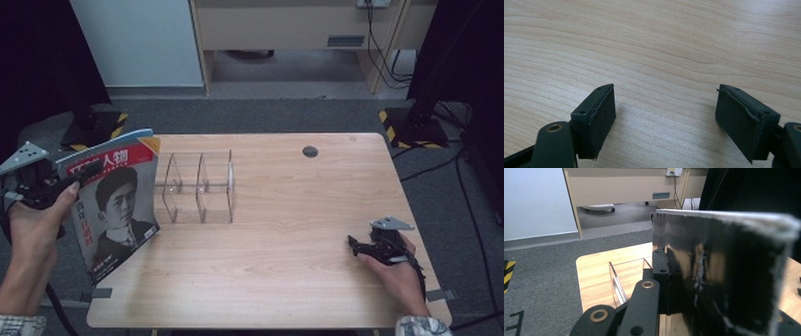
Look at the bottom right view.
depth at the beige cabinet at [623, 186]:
145 cm
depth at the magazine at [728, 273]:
5 cm
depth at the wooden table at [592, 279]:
44 cm
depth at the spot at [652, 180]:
152 cm
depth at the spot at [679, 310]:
8 cm
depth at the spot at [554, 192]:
123 cm
